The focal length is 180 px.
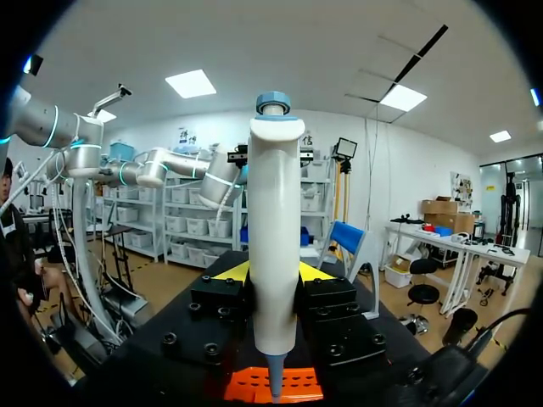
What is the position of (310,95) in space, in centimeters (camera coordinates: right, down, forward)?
(51.6, -152.5, 230.4)

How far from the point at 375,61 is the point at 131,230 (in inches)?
179.57

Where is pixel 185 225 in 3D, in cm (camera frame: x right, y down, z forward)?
(-131.9, 40.5, 237.6)

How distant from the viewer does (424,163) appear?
103.83 inches

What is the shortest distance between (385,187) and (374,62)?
206.6 cm

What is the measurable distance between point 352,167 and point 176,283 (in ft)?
10.088

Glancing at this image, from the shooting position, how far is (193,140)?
9.298 feet

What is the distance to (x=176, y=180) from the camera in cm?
267.2

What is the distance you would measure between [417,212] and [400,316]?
2.289 meters

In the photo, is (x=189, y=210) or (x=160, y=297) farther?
(x=189, y=210)

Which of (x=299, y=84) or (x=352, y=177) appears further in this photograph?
(x=352, y=177)

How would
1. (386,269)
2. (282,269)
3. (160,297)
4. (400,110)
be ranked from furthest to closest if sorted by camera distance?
(400,110), (386,269), (160,297), (282,269)

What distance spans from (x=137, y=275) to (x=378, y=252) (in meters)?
3.779

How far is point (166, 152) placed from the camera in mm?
720

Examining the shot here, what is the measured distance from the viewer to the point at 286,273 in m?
0.097

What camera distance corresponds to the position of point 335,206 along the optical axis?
2.047 meters

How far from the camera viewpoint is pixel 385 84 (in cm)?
165.5

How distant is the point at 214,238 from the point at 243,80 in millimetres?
2171

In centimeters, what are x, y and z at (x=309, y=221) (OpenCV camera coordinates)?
(52.5, 36.0, 271.5)

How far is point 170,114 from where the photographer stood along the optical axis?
2.796 m

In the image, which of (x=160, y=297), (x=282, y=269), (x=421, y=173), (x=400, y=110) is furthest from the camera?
(x=421, y=173)

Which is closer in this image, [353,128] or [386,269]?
[386,269]

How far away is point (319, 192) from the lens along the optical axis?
2.573 metres
